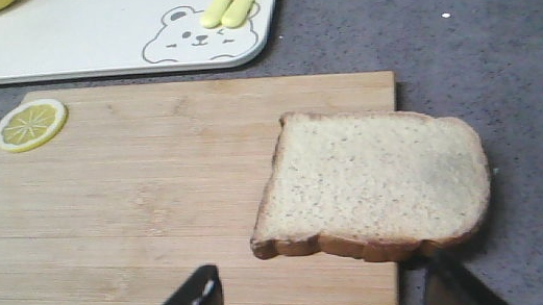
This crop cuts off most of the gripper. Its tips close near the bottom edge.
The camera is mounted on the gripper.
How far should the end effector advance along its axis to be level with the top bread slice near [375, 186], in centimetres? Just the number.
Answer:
19.1
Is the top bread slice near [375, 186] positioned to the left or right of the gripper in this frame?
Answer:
right
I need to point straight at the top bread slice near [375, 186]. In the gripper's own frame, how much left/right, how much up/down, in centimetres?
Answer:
3.1 to the right, 5.7 down
